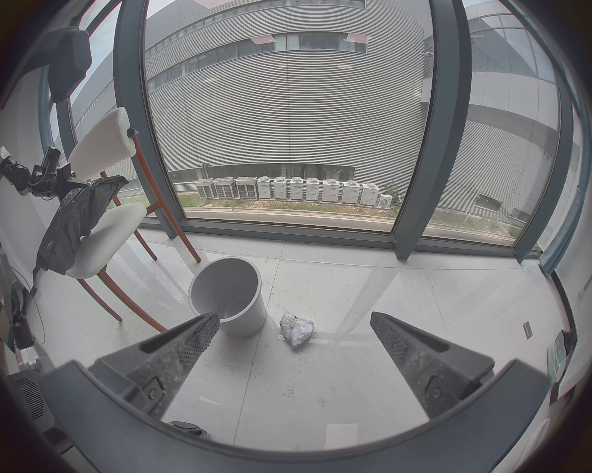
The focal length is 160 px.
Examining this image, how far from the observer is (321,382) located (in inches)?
15.92

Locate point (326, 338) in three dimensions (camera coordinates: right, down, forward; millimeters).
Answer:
(116, 369, 519)

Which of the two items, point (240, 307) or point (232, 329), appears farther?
point (240, 307)

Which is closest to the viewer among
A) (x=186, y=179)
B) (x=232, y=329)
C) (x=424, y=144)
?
(x=232, y=329)

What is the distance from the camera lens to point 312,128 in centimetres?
56.4

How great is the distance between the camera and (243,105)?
532 millimetres

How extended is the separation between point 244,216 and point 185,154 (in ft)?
1.569

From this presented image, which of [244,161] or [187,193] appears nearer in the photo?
[244,161]

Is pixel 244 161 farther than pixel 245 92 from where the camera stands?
Yes

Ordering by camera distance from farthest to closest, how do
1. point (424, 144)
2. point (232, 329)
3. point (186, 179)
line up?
point (186, 179)
point (424, 144)
point (232, 329)

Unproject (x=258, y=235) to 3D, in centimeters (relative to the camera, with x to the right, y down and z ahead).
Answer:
(-20.8, -1.3, 90.8)

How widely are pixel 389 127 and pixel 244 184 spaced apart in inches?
27.90

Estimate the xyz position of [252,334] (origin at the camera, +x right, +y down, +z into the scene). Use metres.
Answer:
(-0.155, 0.358, 0.527)

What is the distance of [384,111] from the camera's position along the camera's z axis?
0.474m

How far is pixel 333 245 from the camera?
88.1 centimetres

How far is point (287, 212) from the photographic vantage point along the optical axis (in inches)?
33.14

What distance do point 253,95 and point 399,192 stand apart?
0.782 meters

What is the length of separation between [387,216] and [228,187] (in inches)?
33.45

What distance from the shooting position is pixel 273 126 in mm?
577

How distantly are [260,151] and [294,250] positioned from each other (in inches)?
20.49

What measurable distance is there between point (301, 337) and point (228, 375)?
11.41 inches

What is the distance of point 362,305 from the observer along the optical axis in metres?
0.612

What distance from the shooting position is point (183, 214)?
964 millimetres
